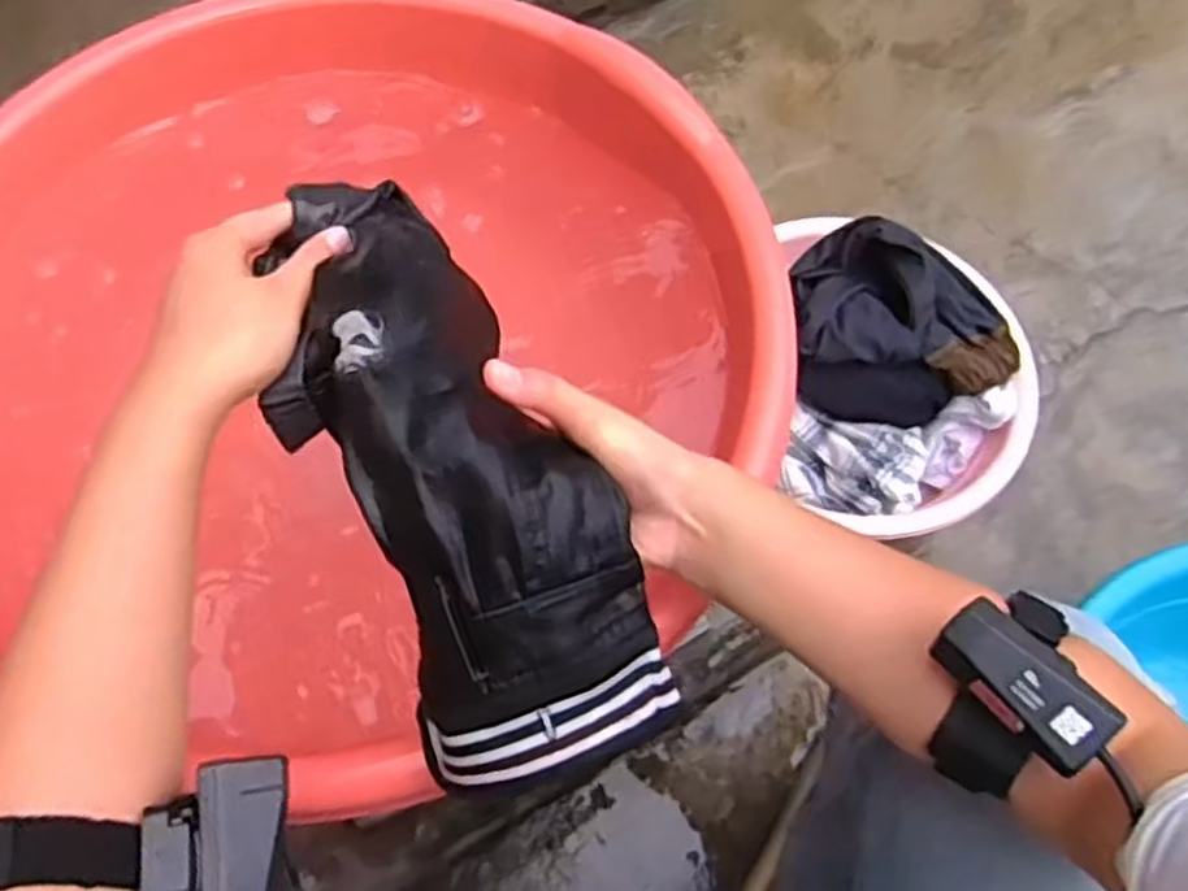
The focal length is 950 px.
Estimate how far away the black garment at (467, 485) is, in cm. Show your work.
Edges: (312, 183), (583, 764)
Physical span: about 29.7 cm
Apparent span = sqrt((583 - 312)^2 + (764 - 183)^2) = 641 px
Depth = focal length * physical span / apparent span = 950 * 29.7 / 641 = 44.0 cm
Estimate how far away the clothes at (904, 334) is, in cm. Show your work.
Edges: (797, 353), (1018, 353)
Physical span: about 21.3 cm
Apparent span = 1018 - 797 = 221 px
Depth = focal length * physical span / apparent span = 950 * 21.3 / 221 = 91.6 cm
